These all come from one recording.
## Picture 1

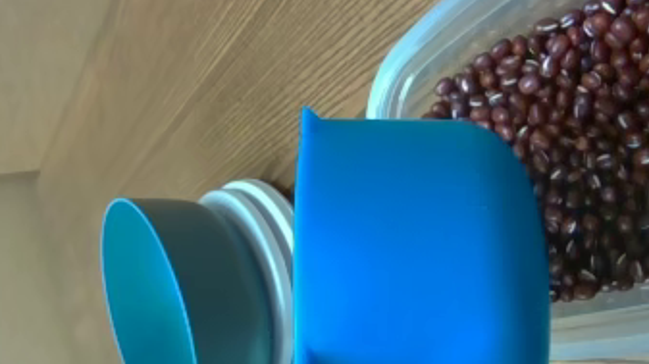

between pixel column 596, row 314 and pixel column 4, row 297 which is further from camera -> pixel column 4, row 297
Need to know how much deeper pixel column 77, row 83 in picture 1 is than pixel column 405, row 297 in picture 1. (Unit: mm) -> 715 mm
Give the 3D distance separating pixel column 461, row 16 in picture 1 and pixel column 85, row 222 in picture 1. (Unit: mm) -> 790 mm
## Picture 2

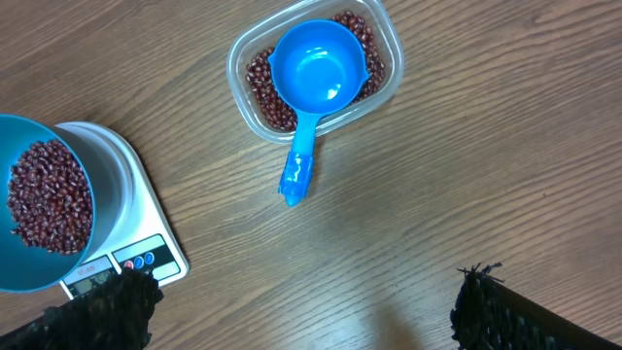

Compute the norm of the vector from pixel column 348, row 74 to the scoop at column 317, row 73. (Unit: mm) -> 32 mm
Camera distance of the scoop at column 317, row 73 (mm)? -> 326 mm
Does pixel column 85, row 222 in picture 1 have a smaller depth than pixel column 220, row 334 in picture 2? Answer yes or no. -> no
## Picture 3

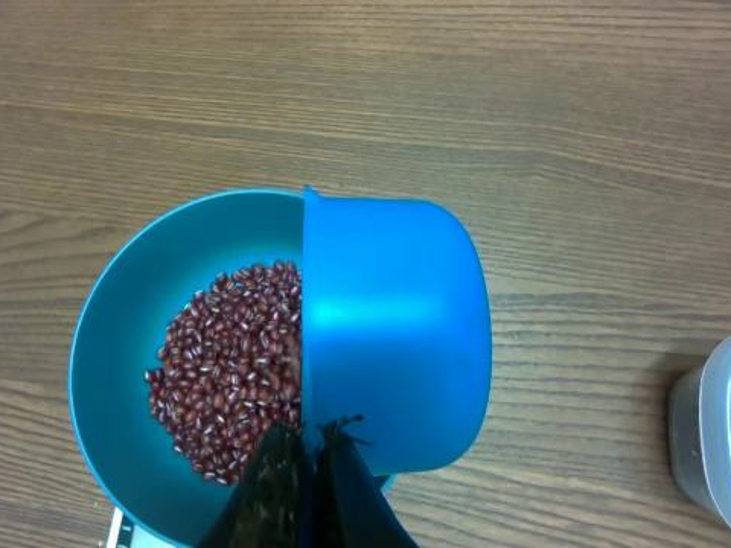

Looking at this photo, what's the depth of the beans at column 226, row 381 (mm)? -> 261 mm
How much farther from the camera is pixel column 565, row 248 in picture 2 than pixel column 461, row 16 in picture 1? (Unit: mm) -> 160 mm
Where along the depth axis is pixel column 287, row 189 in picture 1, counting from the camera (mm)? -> 430 mm
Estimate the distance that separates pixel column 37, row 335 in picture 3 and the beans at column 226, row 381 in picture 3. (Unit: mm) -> 160 mm
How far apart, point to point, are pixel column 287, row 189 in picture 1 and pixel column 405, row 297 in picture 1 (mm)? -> 331 mm
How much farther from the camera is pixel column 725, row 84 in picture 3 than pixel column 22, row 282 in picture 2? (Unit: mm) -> 85 mm
